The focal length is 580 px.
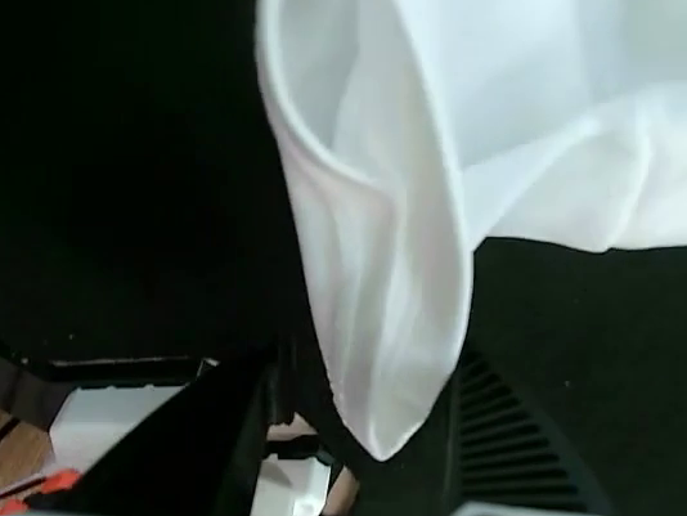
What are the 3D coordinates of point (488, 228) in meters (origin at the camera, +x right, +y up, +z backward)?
(0.031, 0.006, -0.129)

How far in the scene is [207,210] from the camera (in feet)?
0.48

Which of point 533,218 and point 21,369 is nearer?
point 533,218

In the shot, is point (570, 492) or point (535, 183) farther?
point (535, 183)

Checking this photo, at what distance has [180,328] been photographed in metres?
0.18

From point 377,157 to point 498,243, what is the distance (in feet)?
0.14

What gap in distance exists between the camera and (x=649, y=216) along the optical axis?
126 millimetres

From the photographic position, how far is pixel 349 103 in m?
0.12

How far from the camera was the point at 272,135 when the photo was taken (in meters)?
0.13

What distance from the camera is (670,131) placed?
0.377ft

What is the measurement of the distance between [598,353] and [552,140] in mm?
72

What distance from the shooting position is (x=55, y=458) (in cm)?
22.1

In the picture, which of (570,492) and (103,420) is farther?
(103,420)

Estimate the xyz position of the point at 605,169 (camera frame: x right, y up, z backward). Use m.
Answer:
(0.051, 0.018, -0.119)

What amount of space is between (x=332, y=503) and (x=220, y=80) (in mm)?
181

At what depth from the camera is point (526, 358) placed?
16.7 centimetres

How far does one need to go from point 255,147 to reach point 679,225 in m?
0.09
